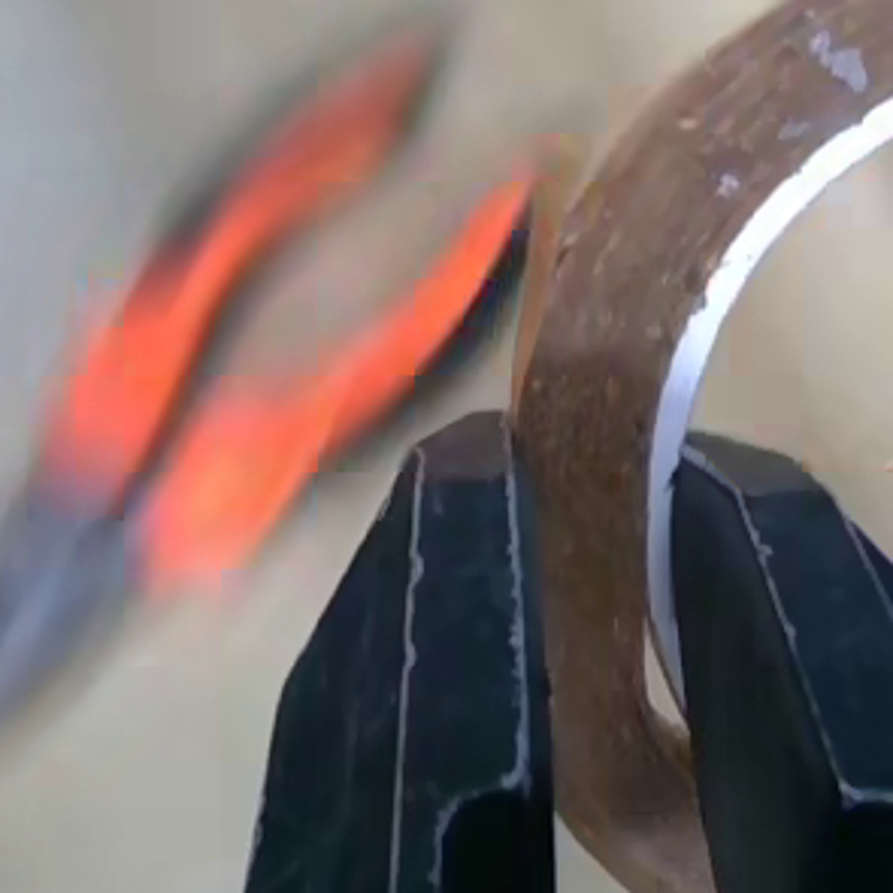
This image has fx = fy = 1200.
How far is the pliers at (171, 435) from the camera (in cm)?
19.1
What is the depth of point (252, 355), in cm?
20.0
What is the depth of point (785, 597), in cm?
7.3
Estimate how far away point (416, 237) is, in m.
0.22
